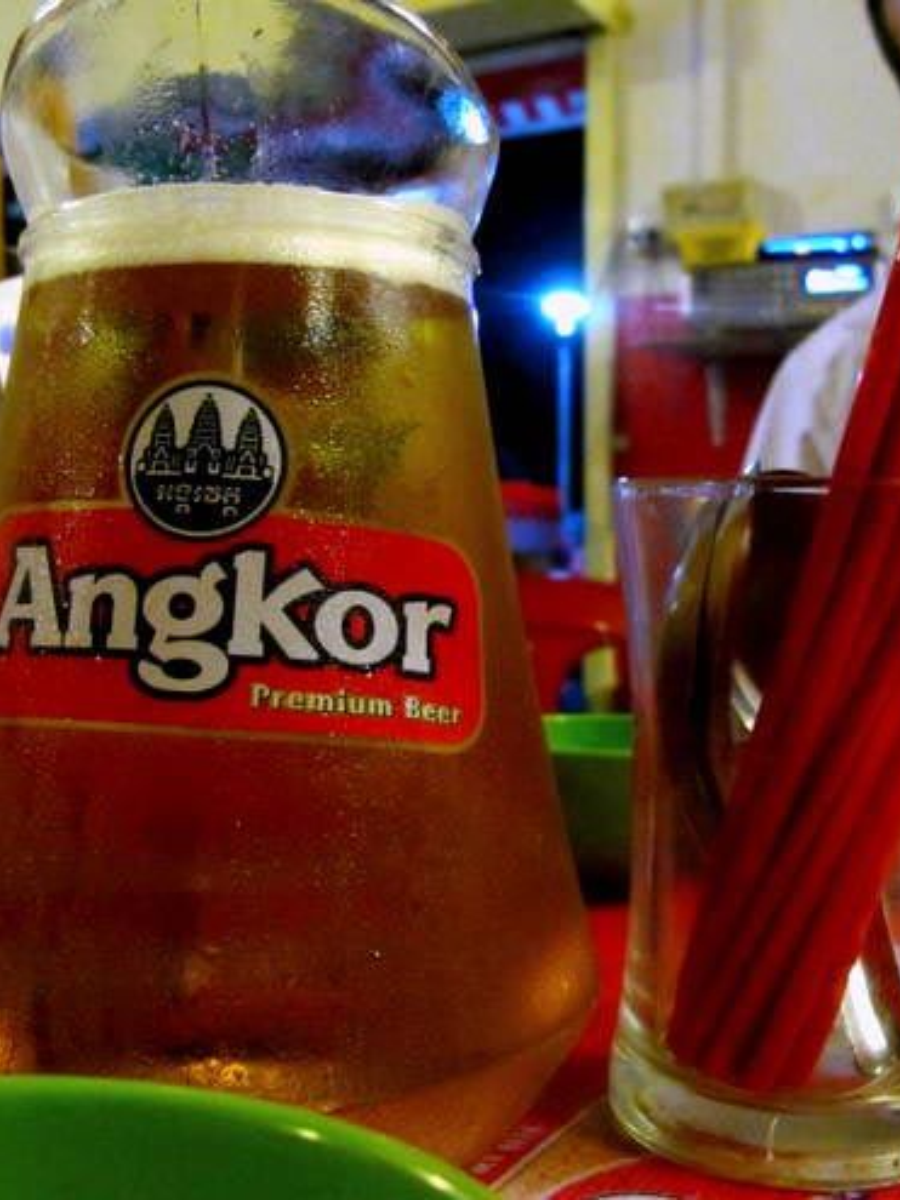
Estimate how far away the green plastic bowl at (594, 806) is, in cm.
58.3
